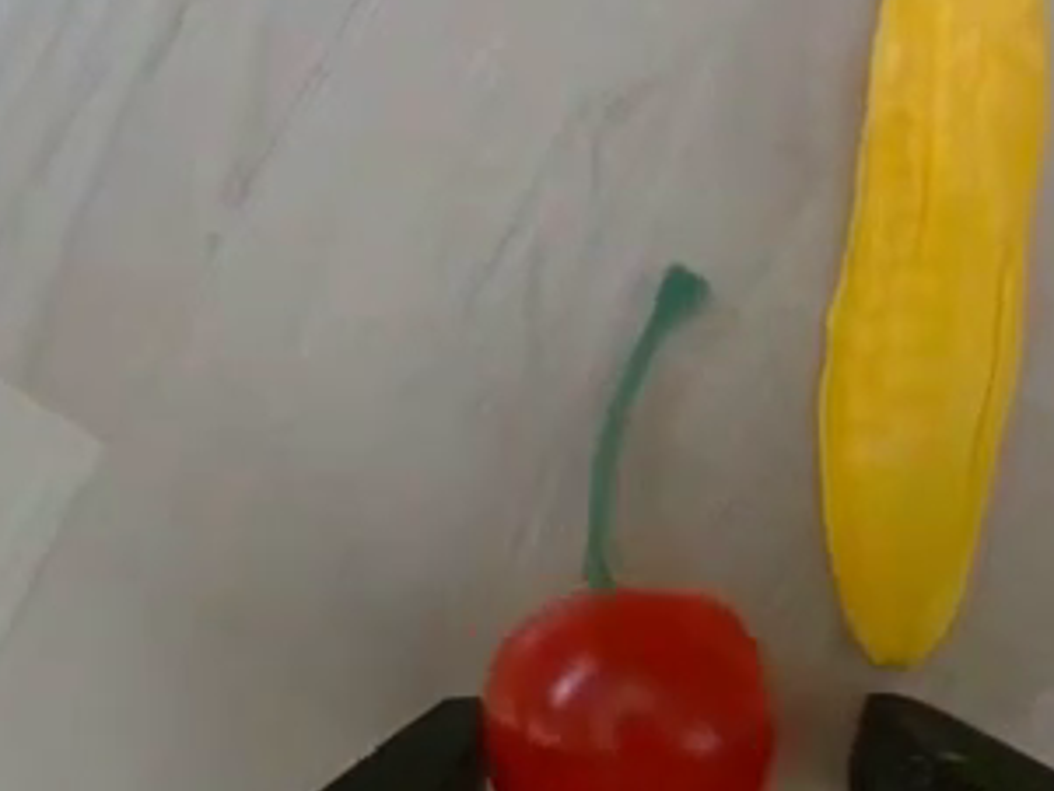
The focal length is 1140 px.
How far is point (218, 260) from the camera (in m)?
0.104
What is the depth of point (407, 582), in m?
0.104
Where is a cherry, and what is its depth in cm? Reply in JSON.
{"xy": [628, 712], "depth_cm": 9.0}
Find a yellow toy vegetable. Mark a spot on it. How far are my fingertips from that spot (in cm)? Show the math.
Where the fingertips would meet: at (647, 748), depth ≈ 11.0 cm
Yellow toy vegetable: at (926, 316), depth ≈ 9.5 cm
Forward = object depth − fingertip depth = 9.5 − 11.0 = -1.5 cm
Right of the fingertips ≈ 2.2 cm
Down from the fingertips ≈ -3.9 cm
Total distance = √(forward² + right² + down²) = √((-1.5)² + 2.2² + (-3.9)²) = 4.7 cm
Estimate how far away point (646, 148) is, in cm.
10.1
